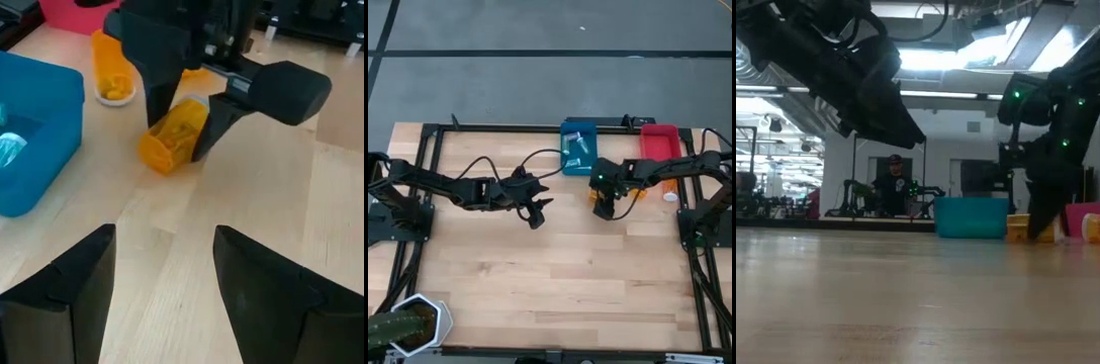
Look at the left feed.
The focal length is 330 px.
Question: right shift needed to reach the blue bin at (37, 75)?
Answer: no

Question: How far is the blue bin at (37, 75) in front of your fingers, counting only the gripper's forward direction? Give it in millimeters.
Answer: 219 millimeters

